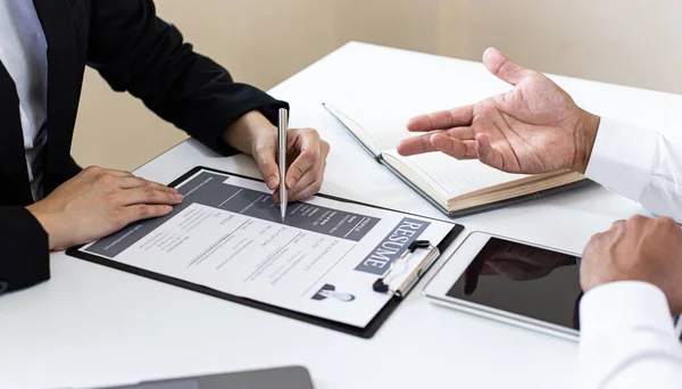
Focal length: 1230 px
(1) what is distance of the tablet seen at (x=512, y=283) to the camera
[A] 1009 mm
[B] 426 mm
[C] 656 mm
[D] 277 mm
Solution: A
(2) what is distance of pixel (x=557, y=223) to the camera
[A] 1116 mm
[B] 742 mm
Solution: A
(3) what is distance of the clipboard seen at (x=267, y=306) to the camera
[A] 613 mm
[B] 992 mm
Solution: B
